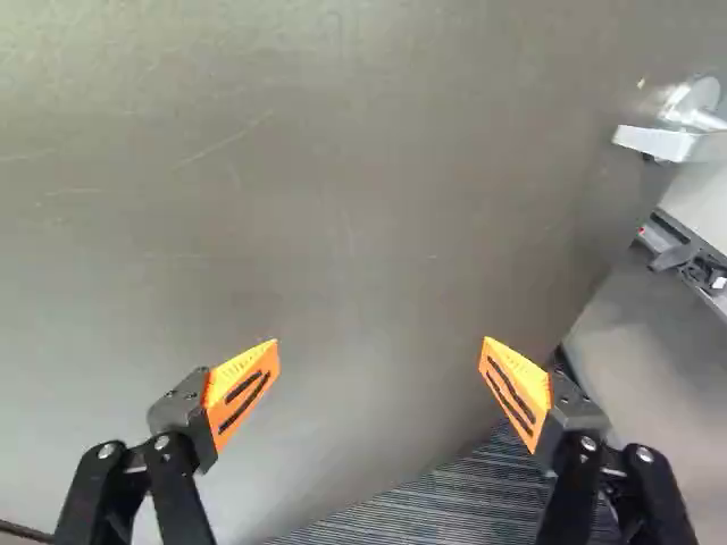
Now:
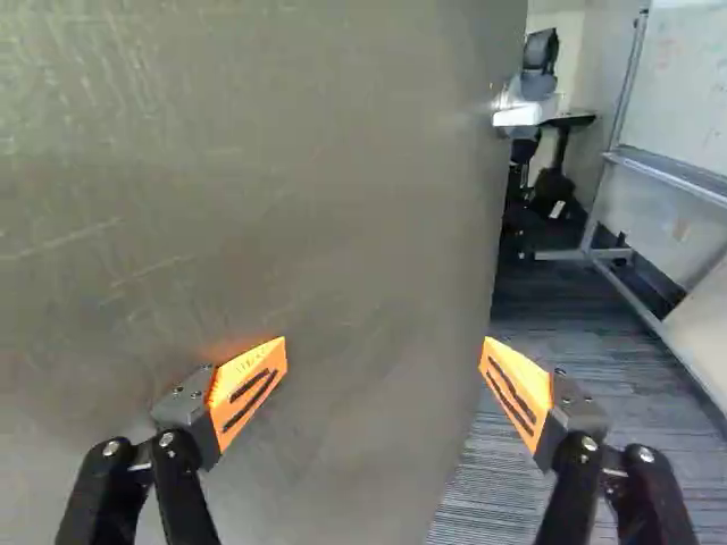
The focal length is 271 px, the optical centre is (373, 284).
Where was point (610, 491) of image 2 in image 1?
on the gripper
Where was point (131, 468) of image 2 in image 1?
on the gripper
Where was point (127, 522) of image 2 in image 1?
on the gripper
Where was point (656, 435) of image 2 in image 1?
hidden
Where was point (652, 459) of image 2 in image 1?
on the gripper
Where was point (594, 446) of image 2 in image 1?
on the gripper
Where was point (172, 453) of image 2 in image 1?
on the gripper
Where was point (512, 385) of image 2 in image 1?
on the gripper
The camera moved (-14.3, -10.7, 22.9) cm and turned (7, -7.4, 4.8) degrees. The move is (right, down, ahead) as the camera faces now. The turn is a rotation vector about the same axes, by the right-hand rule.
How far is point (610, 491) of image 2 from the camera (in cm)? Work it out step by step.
Match in image 1: it moves with the camera, so can't triangulate
Estimated depth ~ 10.3 cm
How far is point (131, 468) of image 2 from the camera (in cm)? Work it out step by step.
Match in image 1: it moves with the camera, so can't triangulate
Estimated depth ~ 9.9 cm
